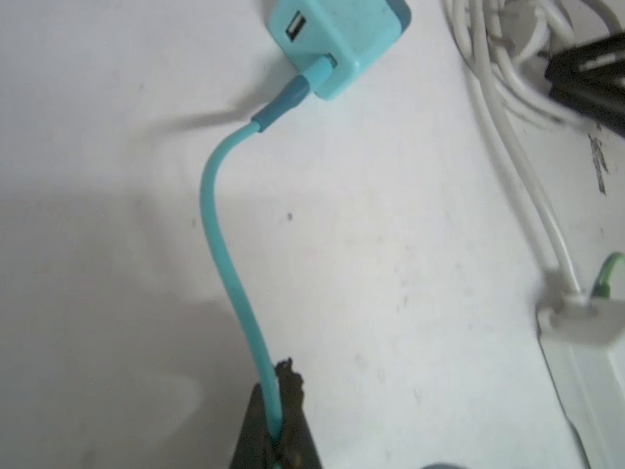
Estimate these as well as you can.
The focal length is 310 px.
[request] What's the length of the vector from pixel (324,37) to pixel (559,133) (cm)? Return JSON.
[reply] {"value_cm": 22.5}
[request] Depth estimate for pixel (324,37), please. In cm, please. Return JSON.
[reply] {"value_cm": 10.9}
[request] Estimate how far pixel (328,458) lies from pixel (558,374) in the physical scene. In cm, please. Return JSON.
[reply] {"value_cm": 15.3}
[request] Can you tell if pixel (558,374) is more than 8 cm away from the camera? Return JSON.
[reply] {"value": true}
